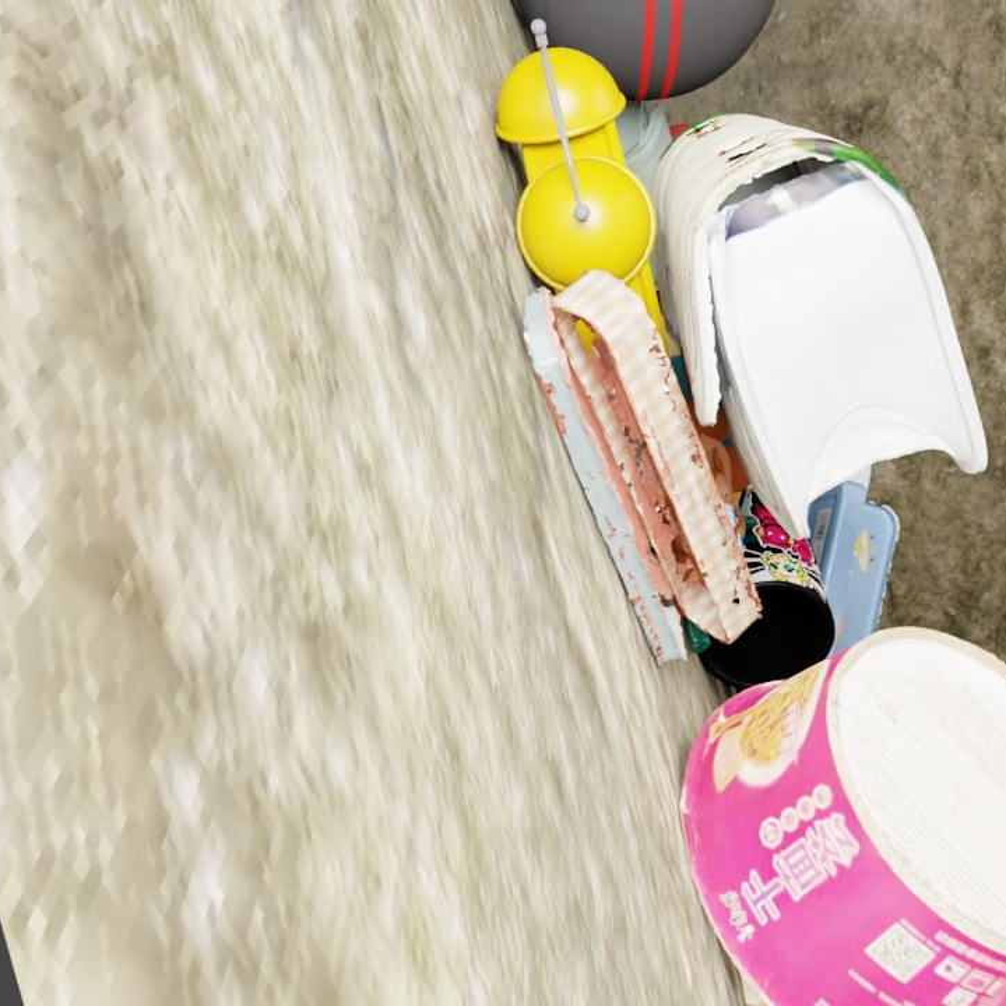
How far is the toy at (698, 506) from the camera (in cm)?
66.9
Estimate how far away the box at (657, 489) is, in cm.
49.7
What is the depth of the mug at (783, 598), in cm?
79.6
